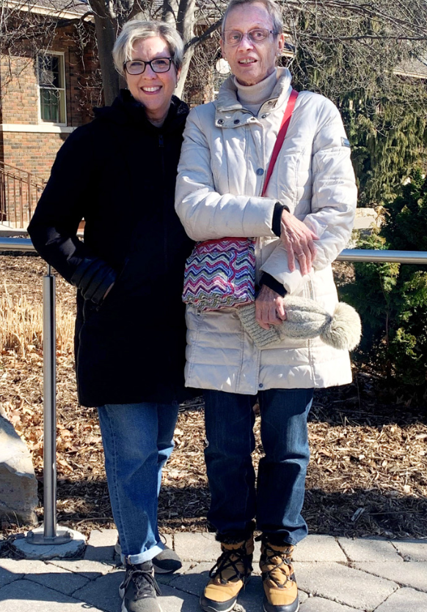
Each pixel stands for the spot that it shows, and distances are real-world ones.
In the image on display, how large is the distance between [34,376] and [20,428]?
3.61 feet

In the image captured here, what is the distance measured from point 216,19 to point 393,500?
5339mm

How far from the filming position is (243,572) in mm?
2762

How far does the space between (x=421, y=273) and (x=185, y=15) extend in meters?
3.76

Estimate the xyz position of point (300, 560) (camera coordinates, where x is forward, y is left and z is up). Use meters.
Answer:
(3.04, -0.35, -1.01)

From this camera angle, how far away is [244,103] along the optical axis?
2581 millimetres

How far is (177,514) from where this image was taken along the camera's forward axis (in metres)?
3.46

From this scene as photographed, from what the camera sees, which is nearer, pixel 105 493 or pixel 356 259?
pixel 356 259

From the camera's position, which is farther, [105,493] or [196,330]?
[105,493]

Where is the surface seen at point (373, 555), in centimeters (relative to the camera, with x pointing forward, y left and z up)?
(307, -65, -100)

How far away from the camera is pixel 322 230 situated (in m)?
2.42

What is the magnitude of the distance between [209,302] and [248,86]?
2.45 feet

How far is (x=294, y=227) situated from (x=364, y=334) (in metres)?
2.65

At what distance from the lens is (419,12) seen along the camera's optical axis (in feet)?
23.7

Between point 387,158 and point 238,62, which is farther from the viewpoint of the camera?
point 387,158

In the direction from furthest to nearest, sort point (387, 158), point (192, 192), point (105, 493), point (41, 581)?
point (387, 158) → point (105, 493) → point (41, 581) → point (192, 192)

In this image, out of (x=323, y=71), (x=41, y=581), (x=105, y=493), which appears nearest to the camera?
(x=41, y=581)

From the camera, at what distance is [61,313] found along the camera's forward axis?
22.3ft

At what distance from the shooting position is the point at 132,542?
2.68 m

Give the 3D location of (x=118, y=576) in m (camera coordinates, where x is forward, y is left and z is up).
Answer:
(2.93, 0.37, -1.04)

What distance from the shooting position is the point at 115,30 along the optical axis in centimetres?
671

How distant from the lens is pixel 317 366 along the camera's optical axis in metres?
2.53

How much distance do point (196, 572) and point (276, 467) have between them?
63 cm
